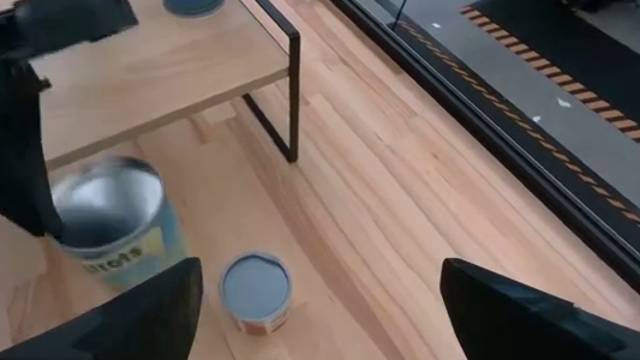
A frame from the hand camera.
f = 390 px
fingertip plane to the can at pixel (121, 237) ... 4.0 inches
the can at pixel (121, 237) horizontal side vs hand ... left
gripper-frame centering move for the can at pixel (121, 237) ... 4.1 inches left, 1.5 inches down
